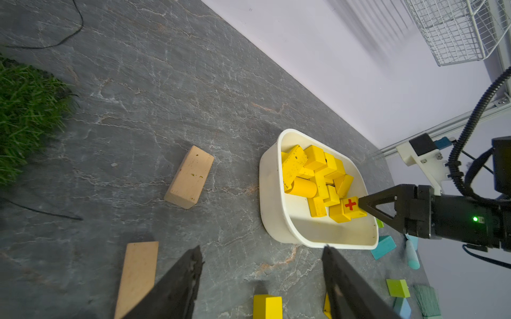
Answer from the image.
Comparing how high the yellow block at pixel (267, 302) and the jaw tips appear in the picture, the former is lower.
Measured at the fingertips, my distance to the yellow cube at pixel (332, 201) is 287mm.
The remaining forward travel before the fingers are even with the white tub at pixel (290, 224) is 90mm.
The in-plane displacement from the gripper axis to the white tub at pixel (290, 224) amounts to 37mm to the right and 70mm down.
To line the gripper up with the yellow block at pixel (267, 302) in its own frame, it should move 10mm to the right and 136mm down.
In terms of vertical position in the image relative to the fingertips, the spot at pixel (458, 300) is further down.
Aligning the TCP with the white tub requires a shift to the right.
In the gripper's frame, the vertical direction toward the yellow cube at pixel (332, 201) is down.
